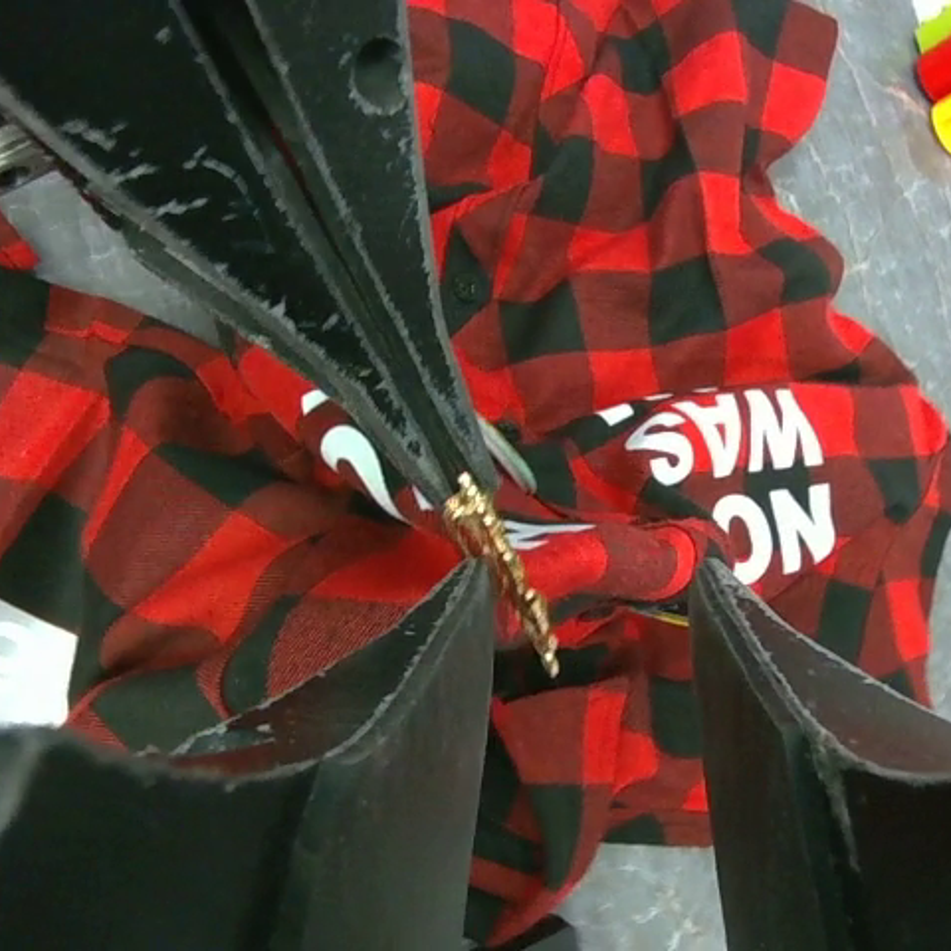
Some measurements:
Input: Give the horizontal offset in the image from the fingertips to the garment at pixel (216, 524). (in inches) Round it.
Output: Left 4 in
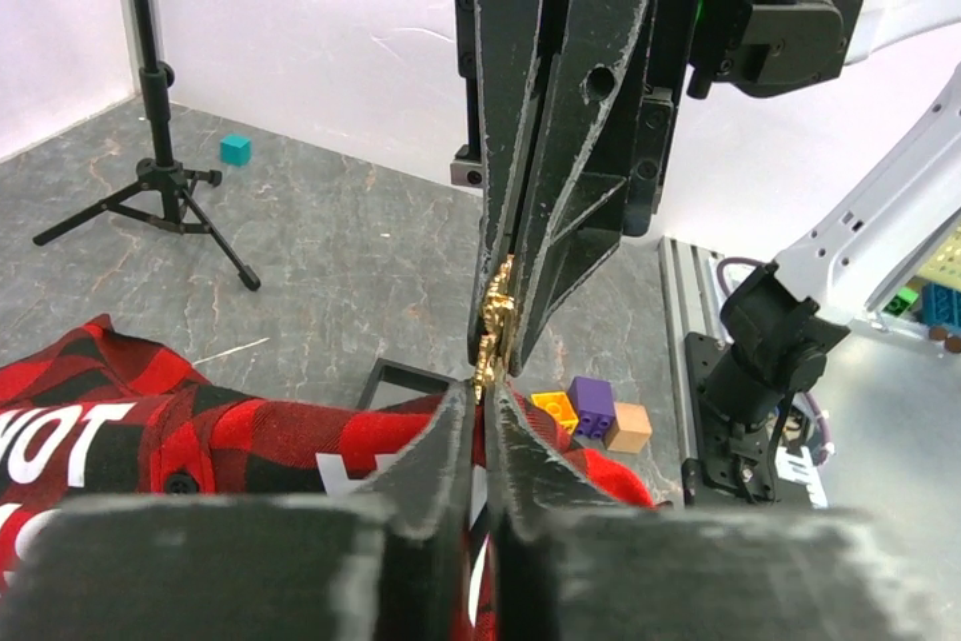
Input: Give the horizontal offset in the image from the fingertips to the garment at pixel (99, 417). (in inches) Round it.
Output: Left 7 in
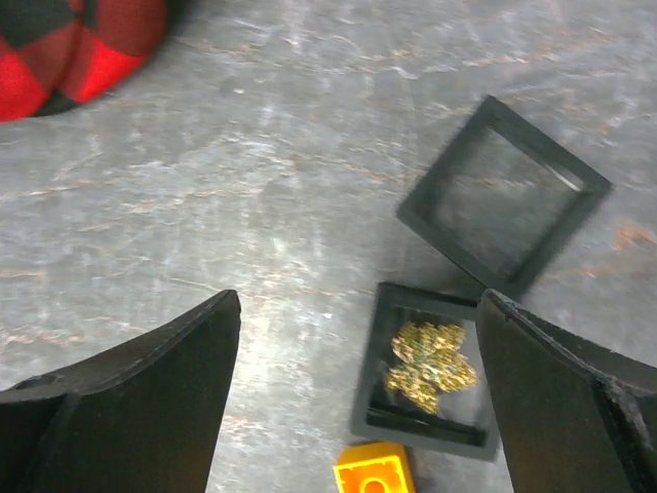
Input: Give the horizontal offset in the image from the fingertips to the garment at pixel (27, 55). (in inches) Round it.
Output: Left 7 in
